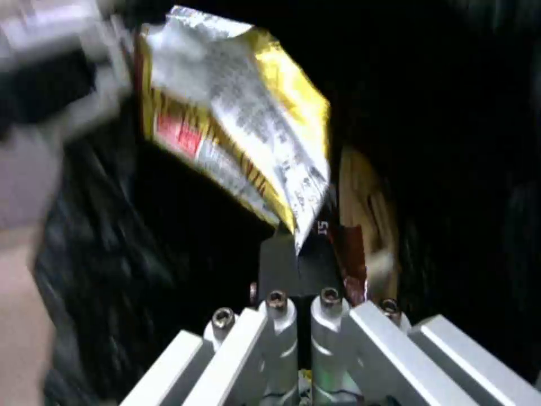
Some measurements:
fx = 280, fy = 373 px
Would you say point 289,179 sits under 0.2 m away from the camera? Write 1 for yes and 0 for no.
1

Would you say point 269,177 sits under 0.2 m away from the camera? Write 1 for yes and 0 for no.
1

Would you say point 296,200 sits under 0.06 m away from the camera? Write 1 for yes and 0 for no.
0

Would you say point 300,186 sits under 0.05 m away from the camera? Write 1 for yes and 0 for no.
0

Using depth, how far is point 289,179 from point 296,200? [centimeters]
0.8

